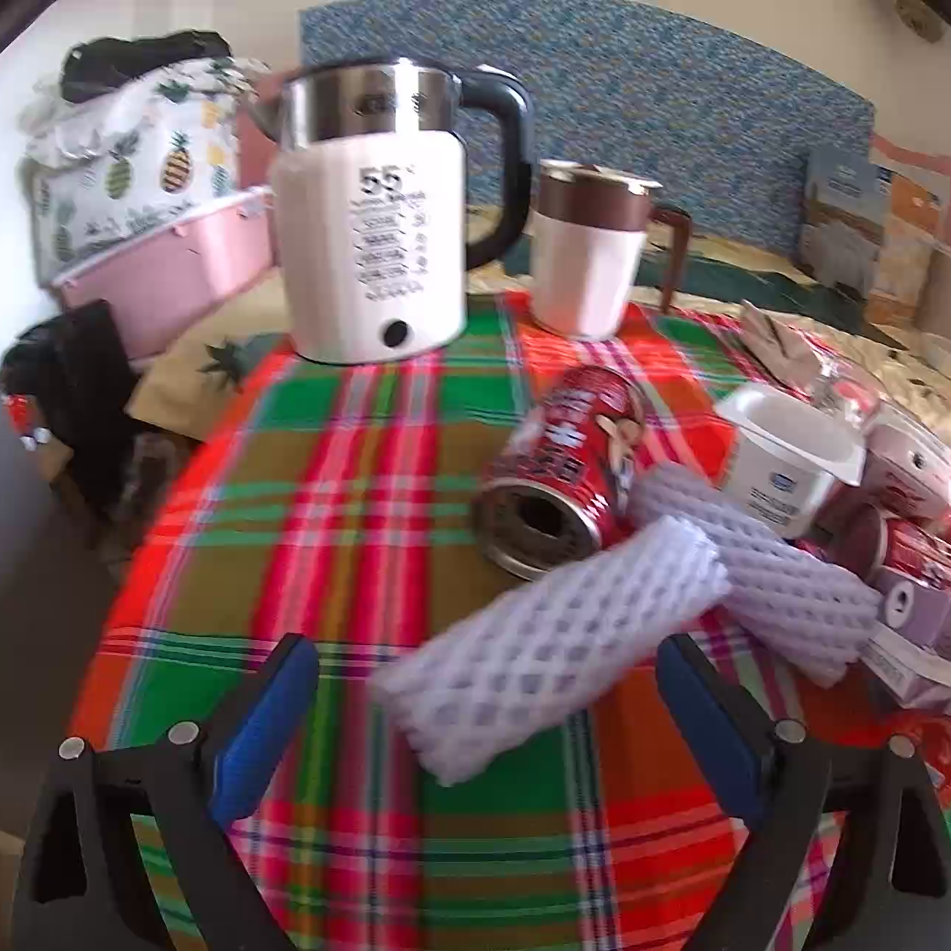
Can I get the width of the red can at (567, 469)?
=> ~1.8 in
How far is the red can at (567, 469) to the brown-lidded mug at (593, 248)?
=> ~8.6 in
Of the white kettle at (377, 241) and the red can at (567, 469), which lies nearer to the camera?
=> the red can
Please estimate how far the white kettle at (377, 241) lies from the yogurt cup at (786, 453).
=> ~9.9 in
